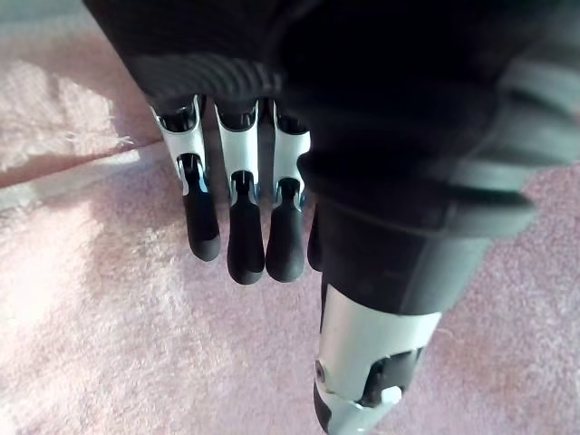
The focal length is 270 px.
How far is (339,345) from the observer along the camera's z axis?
0.070 meters

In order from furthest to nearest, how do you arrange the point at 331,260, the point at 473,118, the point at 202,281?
the point at 202,281 > the point at 331,260 > the point at 473,118

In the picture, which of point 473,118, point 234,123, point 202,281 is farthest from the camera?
point 202,281

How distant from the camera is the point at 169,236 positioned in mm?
128

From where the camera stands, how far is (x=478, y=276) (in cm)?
13.9

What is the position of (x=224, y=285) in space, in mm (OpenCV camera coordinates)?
(-37, 30, 137)

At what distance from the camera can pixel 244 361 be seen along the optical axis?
0.476 ft

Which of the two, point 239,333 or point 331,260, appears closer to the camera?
point 331,260

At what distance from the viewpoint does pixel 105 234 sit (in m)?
0.121

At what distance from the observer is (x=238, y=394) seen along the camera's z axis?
14.8cm

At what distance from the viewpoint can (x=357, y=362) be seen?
69mm

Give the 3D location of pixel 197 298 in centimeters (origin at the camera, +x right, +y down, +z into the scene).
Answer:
(-5.0, 3.6, 13.6)

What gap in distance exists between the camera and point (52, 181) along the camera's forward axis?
0.109 metres

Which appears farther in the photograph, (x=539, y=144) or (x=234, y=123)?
(x=234, y=123)

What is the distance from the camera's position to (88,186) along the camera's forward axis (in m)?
0.114

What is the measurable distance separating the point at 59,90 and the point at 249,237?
9.0 cm

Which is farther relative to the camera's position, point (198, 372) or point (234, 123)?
point (198, 372)

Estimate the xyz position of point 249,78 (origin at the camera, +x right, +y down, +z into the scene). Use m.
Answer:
(-0.012, -0.036, 0.066)

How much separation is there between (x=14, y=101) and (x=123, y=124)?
3.5 centimetres

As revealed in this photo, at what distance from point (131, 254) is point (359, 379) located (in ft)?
0.364

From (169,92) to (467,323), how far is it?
166mm
